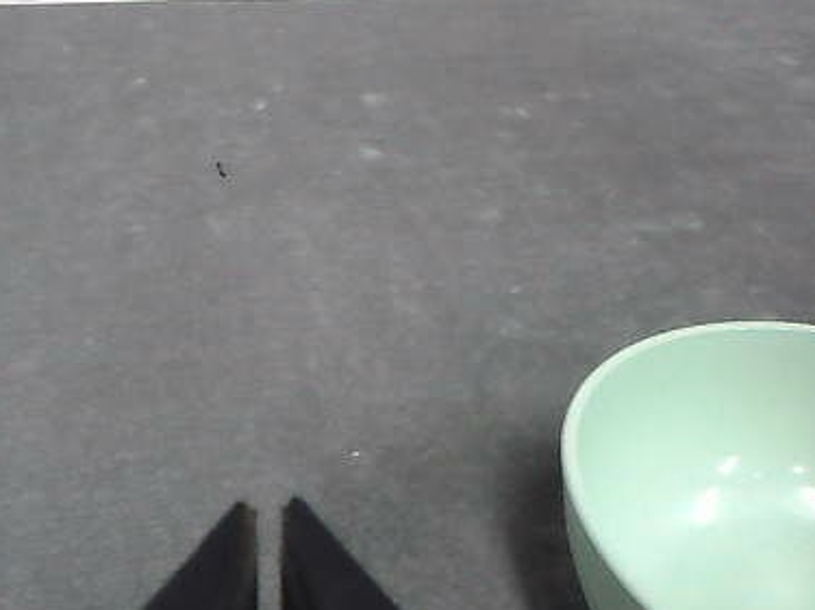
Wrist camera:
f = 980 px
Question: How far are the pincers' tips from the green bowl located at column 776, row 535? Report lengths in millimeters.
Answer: 213

